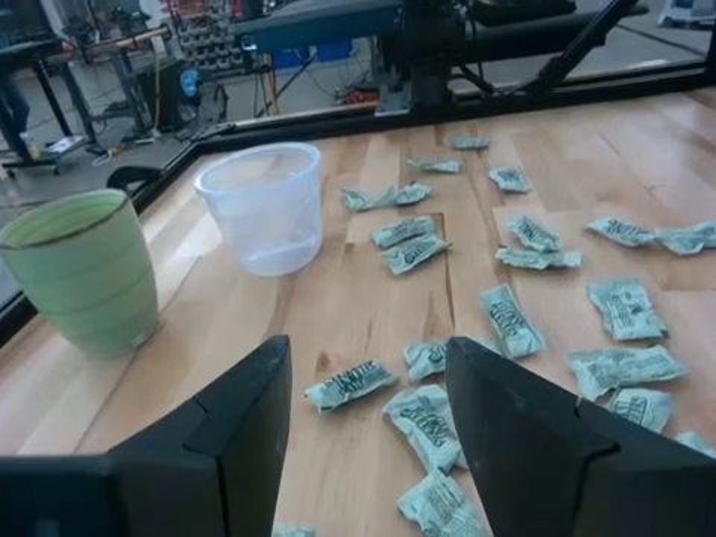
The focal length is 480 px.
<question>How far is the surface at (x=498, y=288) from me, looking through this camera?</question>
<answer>0.279 metres</answer>
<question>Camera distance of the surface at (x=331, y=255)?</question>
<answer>0.336 metres</answer>
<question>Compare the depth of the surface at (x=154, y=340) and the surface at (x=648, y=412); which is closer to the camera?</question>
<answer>the surface at (x=648, y=412)</answer>
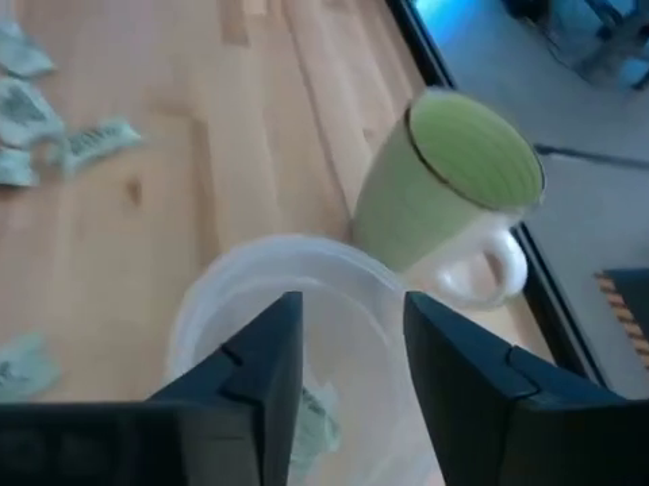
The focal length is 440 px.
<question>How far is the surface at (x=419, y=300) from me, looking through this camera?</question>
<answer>0.104 metres</answer>
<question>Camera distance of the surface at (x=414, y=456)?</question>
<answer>0.240 metres</answer>
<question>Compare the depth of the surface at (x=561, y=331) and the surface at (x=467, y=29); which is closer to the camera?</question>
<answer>the surface at (x=561, y=331)</answer>
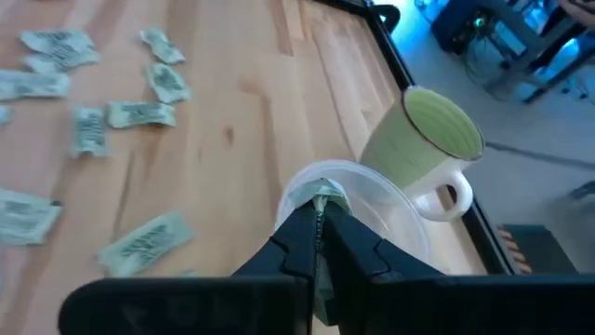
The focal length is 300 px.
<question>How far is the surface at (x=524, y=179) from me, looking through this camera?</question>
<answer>2.223 metres</answer>
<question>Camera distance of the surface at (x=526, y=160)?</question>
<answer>2.409 metres</answer>
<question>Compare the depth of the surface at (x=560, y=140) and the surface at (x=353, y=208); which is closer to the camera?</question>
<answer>the surface at (x=353, y=208)</answer>
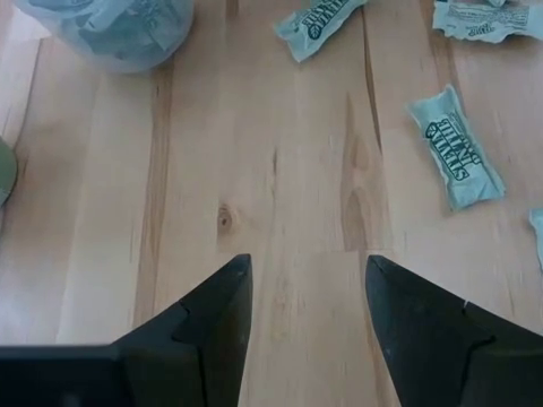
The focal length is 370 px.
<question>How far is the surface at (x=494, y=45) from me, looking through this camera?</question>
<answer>0.192 metres</answer>
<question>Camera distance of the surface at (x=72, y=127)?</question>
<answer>0.238 metres</answer>
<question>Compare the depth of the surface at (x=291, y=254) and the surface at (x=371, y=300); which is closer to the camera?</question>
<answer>the surface at (x=371, y=300)</answer>
